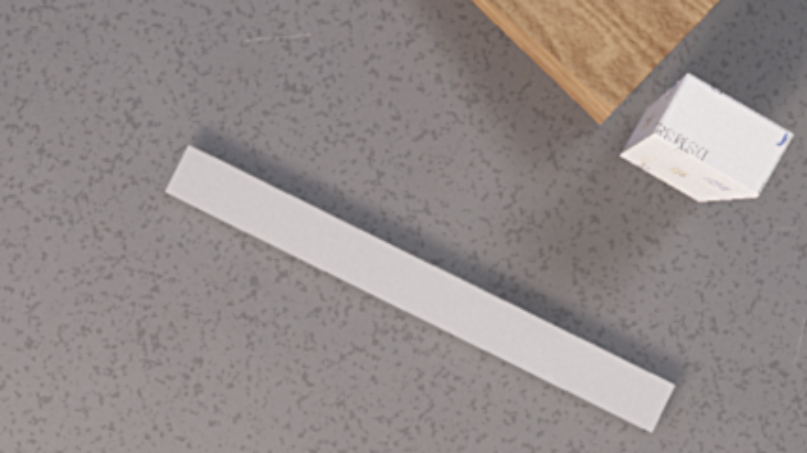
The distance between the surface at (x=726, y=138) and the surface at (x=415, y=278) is 6.6 inches.
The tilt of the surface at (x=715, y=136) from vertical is 90°.
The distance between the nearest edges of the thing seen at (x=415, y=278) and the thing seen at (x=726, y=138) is 2.6 inches.
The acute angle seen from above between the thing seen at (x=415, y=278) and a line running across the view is 26°.
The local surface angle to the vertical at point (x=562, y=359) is 90°.
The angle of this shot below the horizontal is 85°.
